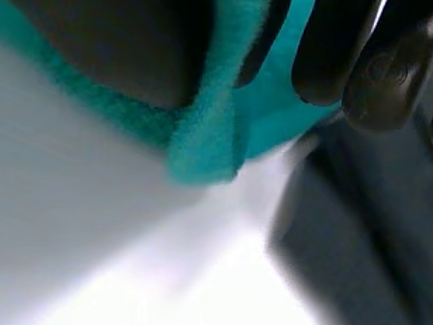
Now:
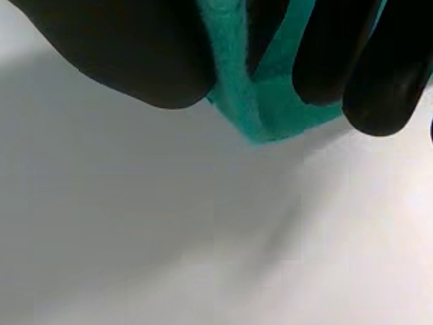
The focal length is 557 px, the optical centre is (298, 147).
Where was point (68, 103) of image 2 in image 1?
out of view
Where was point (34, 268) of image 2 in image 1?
out of view
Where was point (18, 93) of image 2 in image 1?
out of view
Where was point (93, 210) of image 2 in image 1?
out of view
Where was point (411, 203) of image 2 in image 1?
out of view
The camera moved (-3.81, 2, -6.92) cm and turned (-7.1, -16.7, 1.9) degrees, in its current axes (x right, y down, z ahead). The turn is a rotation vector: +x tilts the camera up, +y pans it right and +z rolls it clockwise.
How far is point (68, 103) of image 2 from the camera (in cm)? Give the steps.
Same point in image 1: out of view, so can't triangulate
Depth ≈ 17.7 cm
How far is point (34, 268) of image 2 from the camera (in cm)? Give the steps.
Same point in image 1: out of view, so can't triangulate
Depth ≈ 15.5 cm
